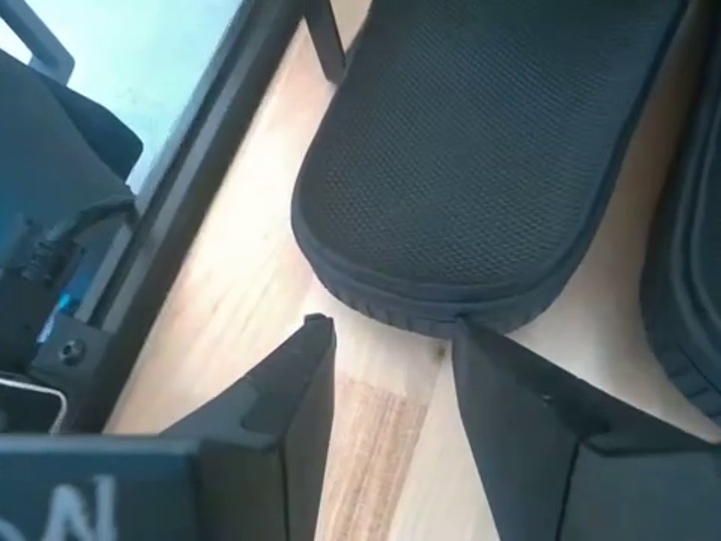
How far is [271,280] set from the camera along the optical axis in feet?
0.55

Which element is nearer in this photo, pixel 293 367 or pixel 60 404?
pixel 293 367

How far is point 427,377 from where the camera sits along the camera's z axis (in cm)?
14.7

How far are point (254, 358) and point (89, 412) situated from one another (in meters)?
0.05

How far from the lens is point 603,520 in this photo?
5.3cm

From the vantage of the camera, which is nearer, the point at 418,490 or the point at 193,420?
the point at 193,420

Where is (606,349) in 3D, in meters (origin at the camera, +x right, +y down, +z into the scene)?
(0.070, 0.022, 0.140)

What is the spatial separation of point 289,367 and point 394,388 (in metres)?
0.07

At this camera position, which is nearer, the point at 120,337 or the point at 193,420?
the point at 193,420

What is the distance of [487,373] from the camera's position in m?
0.08

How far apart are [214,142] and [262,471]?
0.15 m

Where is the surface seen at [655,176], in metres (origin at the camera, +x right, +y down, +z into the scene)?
(0.094, -0.030, 0.157)

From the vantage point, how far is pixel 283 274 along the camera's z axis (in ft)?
0.55

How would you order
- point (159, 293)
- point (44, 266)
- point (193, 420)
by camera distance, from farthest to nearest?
point (159, 293) → point (44, 266) → point (193, 420)

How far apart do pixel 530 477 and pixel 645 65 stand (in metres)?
0.12

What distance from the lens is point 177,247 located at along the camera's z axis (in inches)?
6.81

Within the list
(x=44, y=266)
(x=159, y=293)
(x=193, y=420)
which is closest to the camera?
(x=193, y=420)

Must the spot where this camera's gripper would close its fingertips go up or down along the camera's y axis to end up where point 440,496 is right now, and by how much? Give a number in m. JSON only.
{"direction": "down", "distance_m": 0.043}

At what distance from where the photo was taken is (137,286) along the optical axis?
0.530 feet

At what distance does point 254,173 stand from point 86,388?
93 mm

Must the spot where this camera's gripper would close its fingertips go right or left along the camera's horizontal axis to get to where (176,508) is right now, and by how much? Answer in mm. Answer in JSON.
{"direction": "left", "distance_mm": 22}

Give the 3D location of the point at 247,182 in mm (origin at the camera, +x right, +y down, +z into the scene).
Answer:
(-43, -33, 183)

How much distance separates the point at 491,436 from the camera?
0.08 meters

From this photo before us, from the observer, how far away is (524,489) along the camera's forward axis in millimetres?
72

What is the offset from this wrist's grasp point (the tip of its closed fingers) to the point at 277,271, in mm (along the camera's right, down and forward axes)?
(-37, -19, 59)

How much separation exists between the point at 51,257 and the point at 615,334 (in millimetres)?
162

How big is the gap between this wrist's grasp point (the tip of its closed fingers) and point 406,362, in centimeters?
4.1
